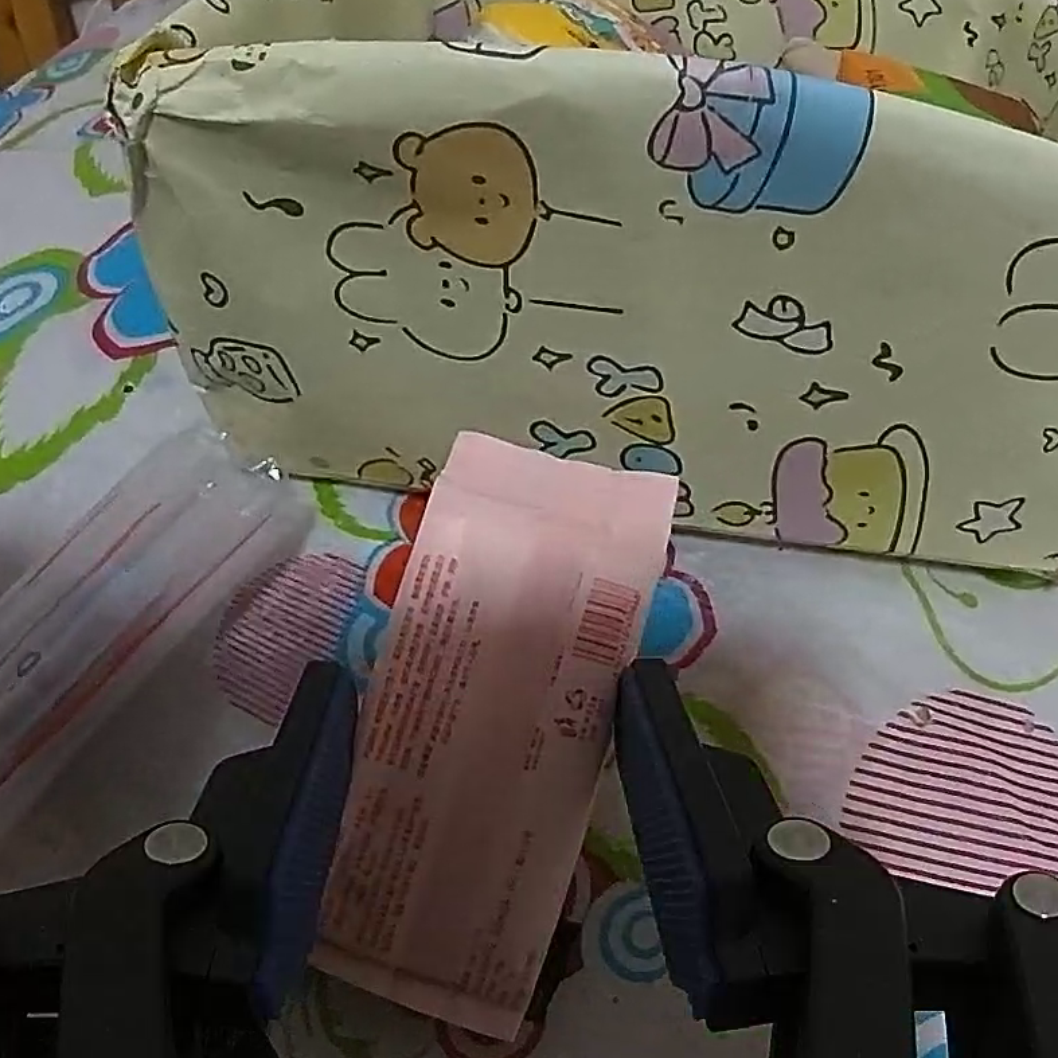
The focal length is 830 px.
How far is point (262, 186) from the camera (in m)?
0.114
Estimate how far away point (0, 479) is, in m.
0.187
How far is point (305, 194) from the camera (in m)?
0.115
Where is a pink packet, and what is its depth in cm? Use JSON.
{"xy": [539, 559], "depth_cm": 12.8}
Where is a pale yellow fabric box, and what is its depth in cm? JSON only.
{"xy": [882, 323], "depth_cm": 11.2}
